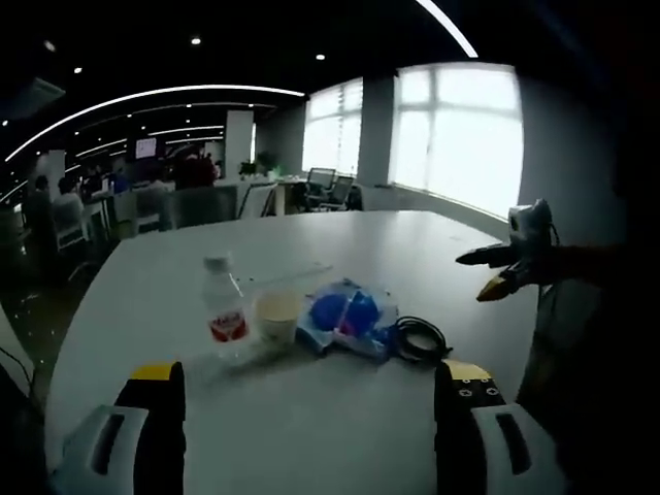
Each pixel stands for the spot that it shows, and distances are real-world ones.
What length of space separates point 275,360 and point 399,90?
3.104 metres

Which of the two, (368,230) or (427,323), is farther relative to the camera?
(368,230)

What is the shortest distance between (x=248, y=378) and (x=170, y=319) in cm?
22.6

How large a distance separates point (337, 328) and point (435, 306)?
234 mm

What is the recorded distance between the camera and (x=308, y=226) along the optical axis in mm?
859

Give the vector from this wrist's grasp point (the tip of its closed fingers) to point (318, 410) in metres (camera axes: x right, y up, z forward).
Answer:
(-0.004, -0.147, 0.109)

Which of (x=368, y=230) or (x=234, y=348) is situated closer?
(x=234, y=348)

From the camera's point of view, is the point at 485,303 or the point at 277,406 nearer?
the point at 277,406

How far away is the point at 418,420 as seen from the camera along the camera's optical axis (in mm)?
209

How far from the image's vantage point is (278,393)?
0.254m

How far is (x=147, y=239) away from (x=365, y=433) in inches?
40.07

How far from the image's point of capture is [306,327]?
0.368 m

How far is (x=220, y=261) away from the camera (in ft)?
0.795

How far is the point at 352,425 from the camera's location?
21.4 centimetres

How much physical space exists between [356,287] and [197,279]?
1.293 ft

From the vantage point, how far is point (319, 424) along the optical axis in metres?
0.215

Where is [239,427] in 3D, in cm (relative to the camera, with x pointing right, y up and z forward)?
(-10.5, -21.3, 19.8)

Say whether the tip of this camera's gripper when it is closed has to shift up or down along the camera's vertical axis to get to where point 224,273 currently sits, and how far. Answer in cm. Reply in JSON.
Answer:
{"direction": "up", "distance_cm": 3.1}

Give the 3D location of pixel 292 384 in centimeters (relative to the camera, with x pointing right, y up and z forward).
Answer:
(-4.4, -17.8, 27.0)

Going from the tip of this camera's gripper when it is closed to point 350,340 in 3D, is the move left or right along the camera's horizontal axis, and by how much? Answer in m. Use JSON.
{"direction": "right", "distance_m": 0.046}

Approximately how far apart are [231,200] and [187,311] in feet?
2.860

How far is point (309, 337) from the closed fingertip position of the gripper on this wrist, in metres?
0.241

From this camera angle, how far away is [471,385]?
2.60 inches

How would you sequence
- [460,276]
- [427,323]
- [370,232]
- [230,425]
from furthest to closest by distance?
[370,232]
[460,276]
[427,323]
[230,425]

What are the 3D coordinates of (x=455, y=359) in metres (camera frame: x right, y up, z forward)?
(0.228, -0.175, 0.297)

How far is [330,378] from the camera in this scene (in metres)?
0.281

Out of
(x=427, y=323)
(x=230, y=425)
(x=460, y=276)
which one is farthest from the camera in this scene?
(x=460, y=276)
